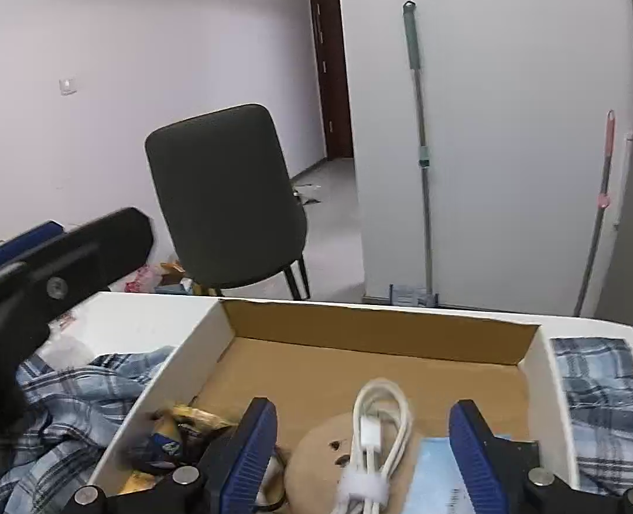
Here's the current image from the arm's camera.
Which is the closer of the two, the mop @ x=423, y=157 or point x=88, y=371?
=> point x=88, y=371
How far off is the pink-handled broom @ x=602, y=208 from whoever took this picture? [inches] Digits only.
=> 26.4
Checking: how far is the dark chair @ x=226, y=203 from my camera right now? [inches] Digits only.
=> 37.9
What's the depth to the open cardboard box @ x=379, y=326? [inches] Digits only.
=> 9.5
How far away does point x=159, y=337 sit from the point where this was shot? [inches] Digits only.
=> 13.0
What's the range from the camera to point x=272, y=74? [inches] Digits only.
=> 117.0
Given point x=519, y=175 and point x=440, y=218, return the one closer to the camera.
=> point x=519, y=175
